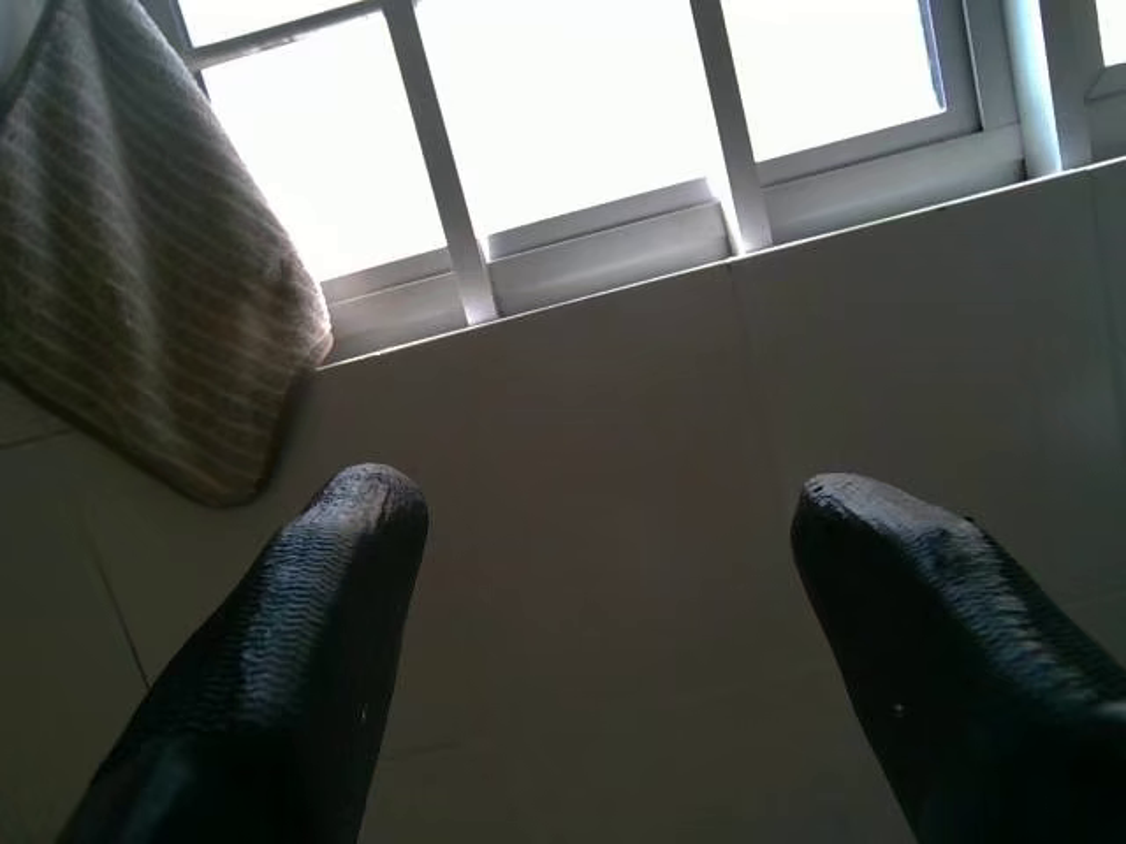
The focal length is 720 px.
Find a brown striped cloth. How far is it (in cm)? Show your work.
Location: (166, 317)
Edge pixels: (165, 41), (165, 479)
Span in the image = 479 - 41 = 438 px
Physical span ≈ 24.4 cm
Depth = focal length * physical span / span in the image = 720 * 24.4 / 438 = 40.1 cm
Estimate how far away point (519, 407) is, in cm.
38.2
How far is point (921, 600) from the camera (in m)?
0.068
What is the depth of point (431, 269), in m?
0.452
